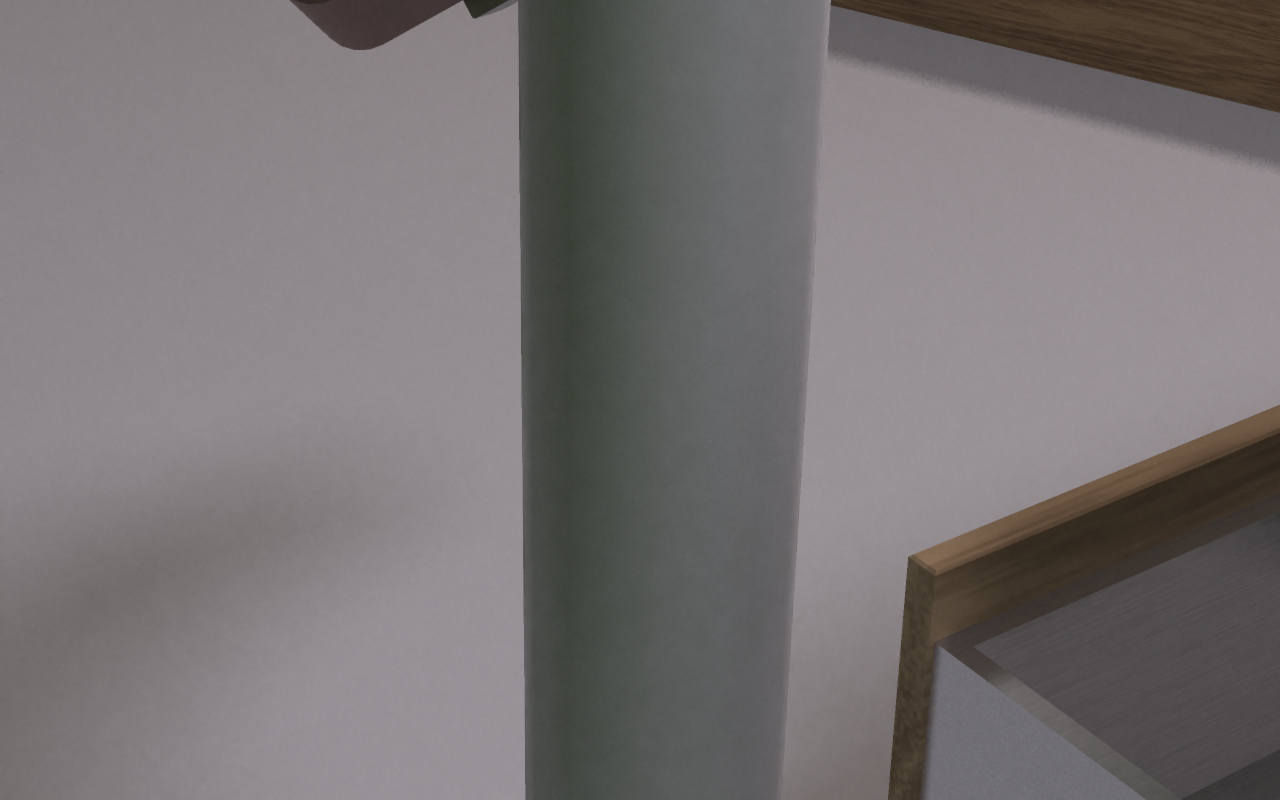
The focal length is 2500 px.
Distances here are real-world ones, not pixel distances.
straight-line distance point (192, 322) to point (1169, 49) - 22.9in
range to point (175, 224) - 48.8in
estimated 3D distance, point (130, 487) to point (1070, 704) - 17.1in
distance from point (175, 224) to point (795, 612) - 17.2in
point (192, 322) depth value - 45.4in
